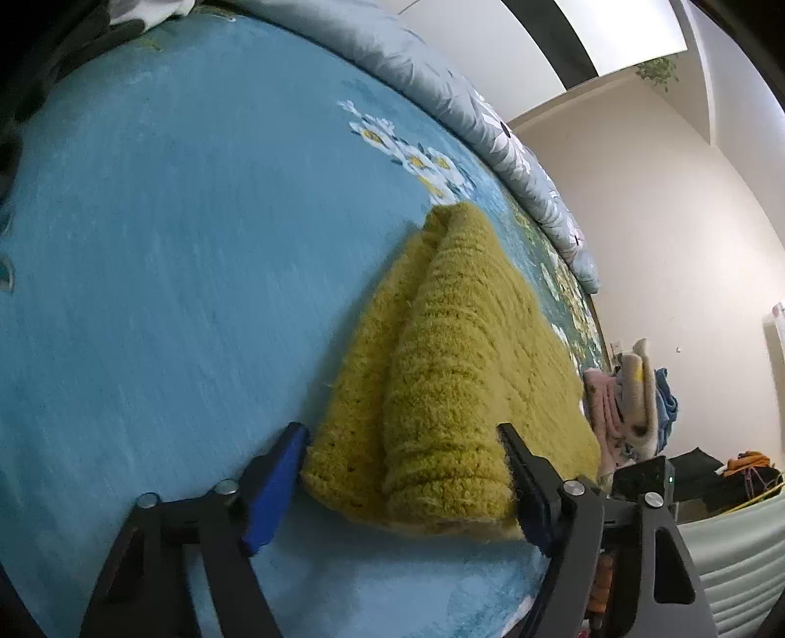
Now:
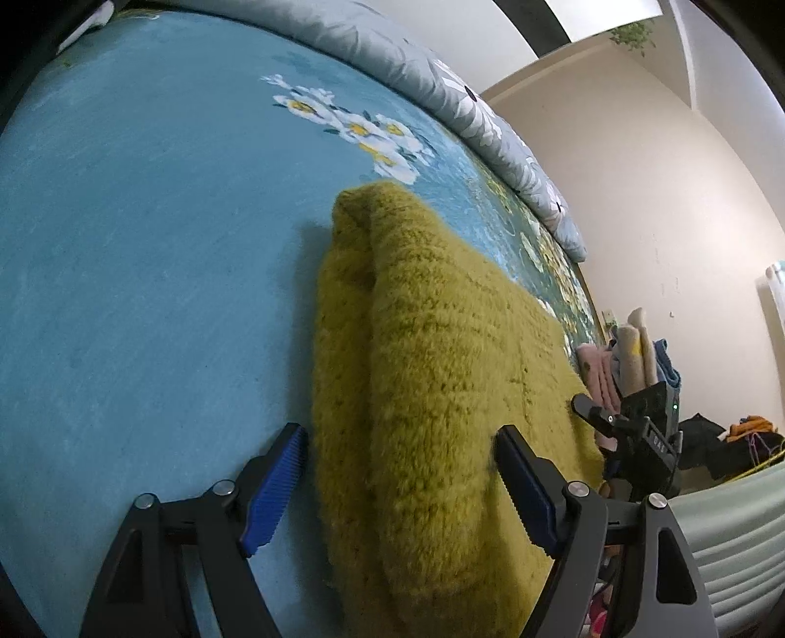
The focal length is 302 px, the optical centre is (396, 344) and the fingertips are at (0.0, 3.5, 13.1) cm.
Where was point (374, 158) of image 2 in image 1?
[429, 190]
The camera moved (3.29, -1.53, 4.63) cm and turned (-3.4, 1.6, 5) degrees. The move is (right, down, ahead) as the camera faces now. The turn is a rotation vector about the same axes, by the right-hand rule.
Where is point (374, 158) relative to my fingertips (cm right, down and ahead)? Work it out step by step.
Match in image 1: (429, 190)
Lens distortion: too large to triangulate
Estimated depth ≈ 24.1 cm
Right of the camera ≈ -2.1 cm
Down from the camera ≈ -17.3 cm
Offset = (right, down, depth) - fingertips = (-2.1, -17.3, 24.1) - (0.0, 3.5, 13.1) = (-2.1, -20.8, 11.0) cm
Between the fingers? no
